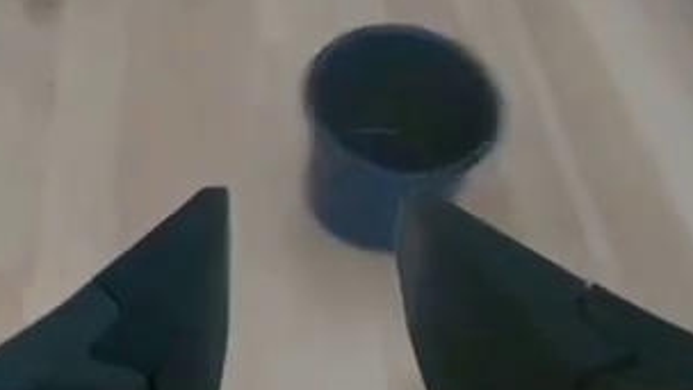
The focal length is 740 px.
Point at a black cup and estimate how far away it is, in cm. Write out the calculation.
Location: (402, 99)
Endpoints: (308, 200), (460, 49)
Size in pixels = √((460 - 308)² + (200 - 49)²) = 214 px
Real size ≈ 11.8 cm
Distance from the camera = focal length · real size / size in pixels = 740 · 11.8 / 214 = 40.8 cm
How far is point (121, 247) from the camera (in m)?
0.423
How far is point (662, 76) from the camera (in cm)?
50.2
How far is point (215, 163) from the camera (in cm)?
45.9
